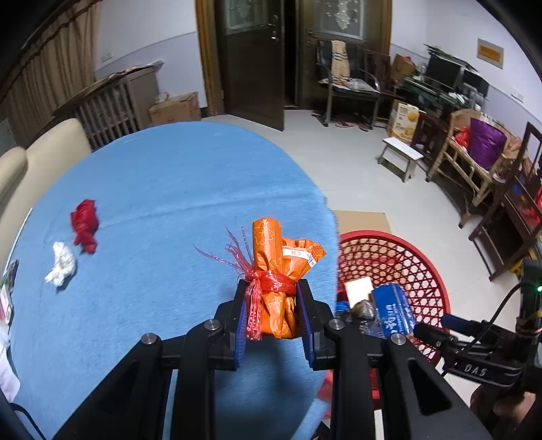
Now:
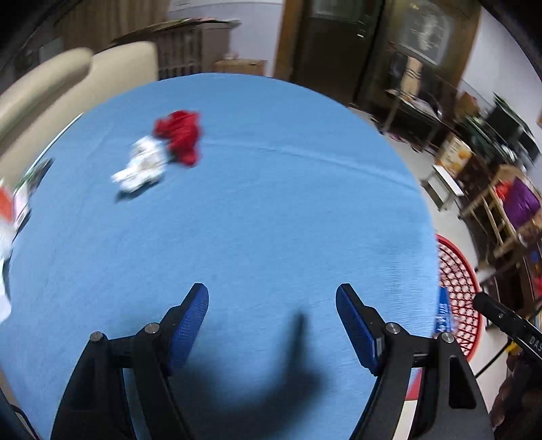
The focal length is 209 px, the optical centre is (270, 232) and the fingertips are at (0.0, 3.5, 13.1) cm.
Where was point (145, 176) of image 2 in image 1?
[63, 273]
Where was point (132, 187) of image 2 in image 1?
[59, 282]
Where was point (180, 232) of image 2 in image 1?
[89, 310]
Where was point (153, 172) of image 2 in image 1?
[67, 269]
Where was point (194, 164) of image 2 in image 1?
[95, 251]
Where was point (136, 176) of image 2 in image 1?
[58, 275]
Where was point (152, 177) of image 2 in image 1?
[67, 273]
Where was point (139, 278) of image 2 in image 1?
[74, 351]
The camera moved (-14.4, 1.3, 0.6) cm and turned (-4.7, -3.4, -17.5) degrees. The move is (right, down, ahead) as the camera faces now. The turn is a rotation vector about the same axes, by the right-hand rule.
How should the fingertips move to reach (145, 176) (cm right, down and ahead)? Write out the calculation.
Same point in image 1: (63, 273)
Lens distortion: too large to triangulate
Estimated depth: about 19.1 cm
Right of the camera: about -13.6 cm
Down from the camera: about -6.0 cm
From the fingertips = (right, down, depth) - fingertips = (-13.6, -6.0, 19.1) - (0.0, 3.5, 13.1) = (-13.6, -9.5, 6.0) cm
Between the fingers? no
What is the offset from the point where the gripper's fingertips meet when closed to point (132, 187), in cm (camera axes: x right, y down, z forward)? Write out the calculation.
Same point in image 1: (59, 282)
Lens distortion: too large to triangulate
Estimated depth: about 18.5 cm
Right of the camera: about -14.8 cm
Down from the camera: about -4.8 cm
From the fingertips = (right, down, depth) - fingertips = (-14.8, -4.8, 18.5) - (0.0, 3.5, 13.1) = (-14.8, -8.3, 5.4) cm
Between the fingers? no
